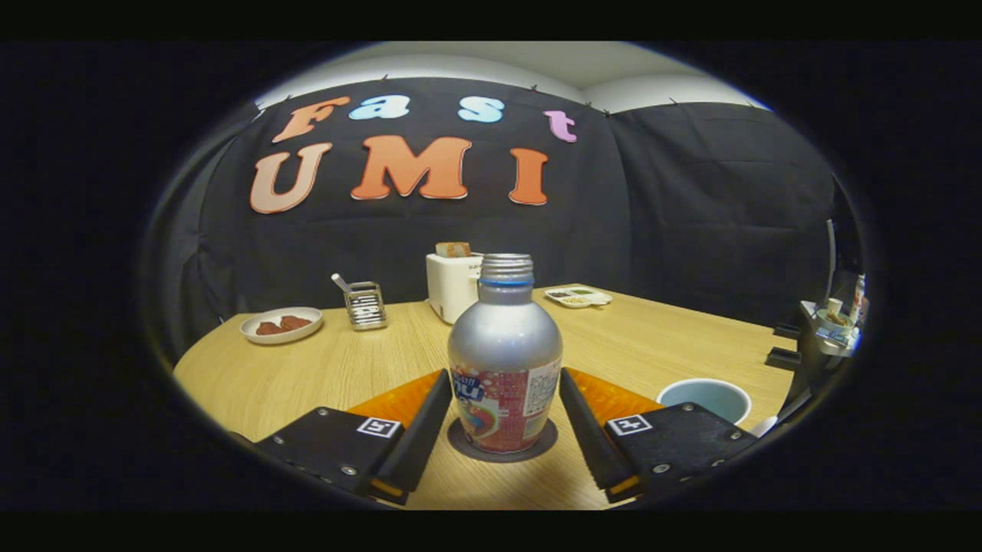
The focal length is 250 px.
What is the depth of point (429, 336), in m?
0.409
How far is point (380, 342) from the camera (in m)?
0.364
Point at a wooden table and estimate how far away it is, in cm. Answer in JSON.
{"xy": [323, 367], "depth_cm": 26.0}
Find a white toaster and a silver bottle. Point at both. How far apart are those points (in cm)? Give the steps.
White toaster: at (450, 284), depth ~ 46.1 cm
Silver bottle: at (504, 360), depth ~ 11.6 cm
Offset in the image plane ~ 9.9 cm
Depth offset = 46.1 - 11.6 = 34.5 cm
Distance = sqrt(offset in the image plane**2 + depth offset**2) = sqrt(9.9**2 + 34.5**2) = 35.9 cm
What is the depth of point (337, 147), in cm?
51.6
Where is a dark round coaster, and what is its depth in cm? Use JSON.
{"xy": [545, 441], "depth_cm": 16.1}
